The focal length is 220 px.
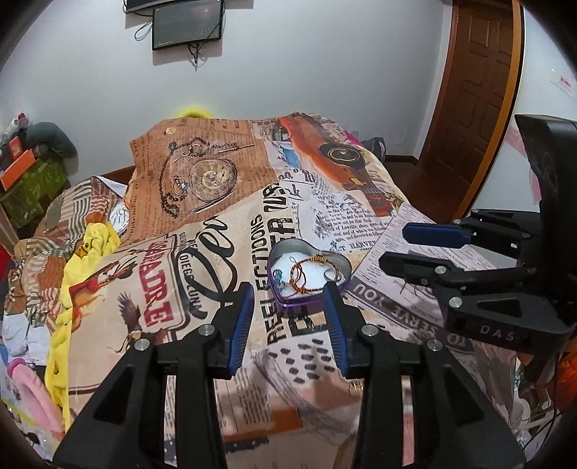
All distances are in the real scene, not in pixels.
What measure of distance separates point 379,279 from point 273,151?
45.4 cm

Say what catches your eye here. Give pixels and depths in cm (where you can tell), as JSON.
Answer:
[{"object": "heart-shaped tin", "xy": [309, 301], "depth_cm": 22.0}, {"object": "small ring", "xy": [329, 275]}, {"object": "wall screen", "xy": [185, 23]}, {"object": "red cord bracelet", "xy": [313, 268]}, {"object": "wooden door", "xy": [479, 93]}, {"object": "bed", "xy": [216, 201], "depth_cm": 51.1}]

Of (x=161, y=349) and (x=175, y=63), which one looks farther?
(x=175, y=63)

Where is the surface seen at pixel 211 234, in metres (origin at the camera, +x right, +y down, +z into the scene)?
(-0.122, 0.004, 0.333)

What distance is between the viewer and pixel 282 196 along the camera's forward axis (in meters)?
0.401

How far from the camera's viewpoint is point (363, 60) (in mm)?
1183

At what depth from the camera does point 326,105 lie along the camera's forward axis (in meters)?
1.402

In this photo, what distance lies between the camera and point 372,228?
1.167 ft

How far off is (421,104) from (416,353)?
91.31 inches

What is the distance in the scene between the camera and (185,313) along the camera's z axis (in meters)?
0.240

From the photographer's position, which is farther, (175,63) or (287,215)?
(175,63)

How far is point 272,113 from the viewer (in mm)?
1336

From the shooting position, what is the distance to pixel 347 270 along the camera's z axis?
251mm

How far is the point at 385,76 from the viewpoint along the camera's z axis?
1313mm

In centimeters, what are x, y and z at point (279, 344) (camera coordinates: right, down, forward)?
(-1.0, 11.4, 20.5)

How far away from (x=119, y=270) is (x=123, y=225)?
29.9 centimetres

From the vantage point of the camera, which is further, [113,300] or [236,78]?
[236,78]

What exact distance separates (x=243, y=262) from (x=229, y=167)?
1.136 ft
